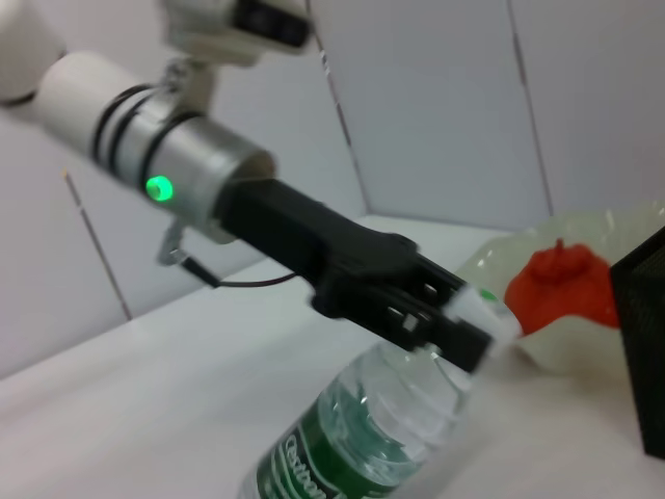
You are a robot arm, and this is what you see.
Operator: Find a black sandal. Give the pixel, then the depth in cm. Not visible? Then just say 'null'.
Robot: null
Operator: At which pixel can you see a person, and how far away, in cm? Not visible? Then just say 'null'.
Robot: null
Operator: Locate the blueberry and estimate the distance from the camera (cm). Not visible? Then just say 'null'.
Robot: null
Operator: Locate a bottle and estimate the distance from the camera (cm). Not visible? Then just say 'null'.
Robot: (364, 437), 30 centimeters
